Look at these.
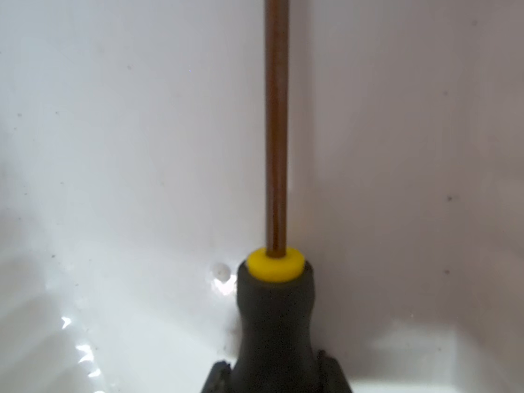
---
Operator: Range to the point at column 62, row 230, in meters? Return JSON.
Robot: {"estimate_m": 0.097}
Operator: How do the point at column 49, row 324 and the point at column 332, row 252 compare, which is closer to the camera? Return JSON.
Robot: {"estimate": "point at column 332, row 252"}
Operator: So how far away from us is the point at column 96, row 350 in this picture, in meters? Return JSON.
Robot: {"estimate_m": 0.116}
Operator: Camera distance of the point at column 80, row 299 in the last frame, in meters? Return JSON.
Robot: {"estimate_m": 0.107}
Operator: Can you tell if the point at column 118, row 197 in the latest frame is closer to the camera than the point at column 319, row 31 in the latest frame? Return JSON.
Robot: {"estimate": false}
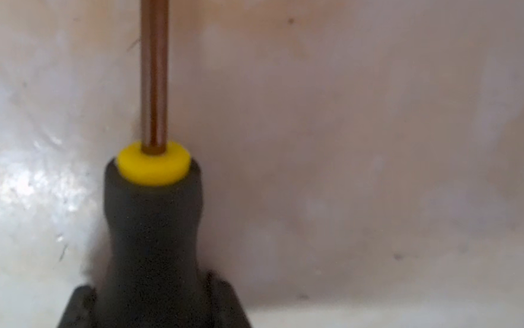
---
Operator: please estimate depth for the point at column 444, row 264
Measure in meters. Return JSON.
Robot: {"estimate_m": 0.104}
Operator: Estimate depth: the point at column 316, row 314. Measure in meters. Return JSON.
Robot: {"estimate_m": 0.107}
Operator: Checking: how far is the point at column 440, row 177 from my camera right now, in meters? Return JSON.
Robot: {"estimate_m": 0.093}
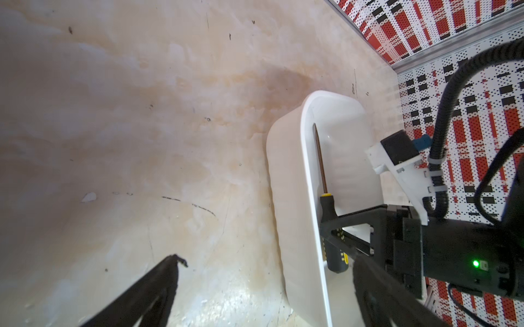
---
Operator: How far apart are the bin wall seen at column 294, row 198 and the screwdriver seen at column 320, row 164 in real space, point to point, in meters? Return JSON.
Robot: {"estimate_m": 0.126}
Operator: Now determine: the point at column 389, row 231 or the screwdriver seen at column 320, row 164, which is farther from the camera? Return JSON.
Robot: {"estimate": "screwdriver seen at column 320, row 164"}
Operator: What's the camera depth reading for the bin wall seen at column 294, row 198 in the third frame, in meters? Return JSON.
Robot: {"estimate_m": 0.177}
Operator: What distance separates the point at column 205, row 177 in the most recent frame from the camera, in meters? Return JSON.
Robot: {"estimate_m": 0.173}
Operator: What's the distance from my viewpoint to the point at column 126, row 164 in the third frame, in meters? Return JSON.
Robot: {"estimate_m": 0.136}
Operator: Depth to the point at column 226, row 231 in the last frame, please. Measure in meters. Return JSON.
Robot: {"estimate_m": 0.179}
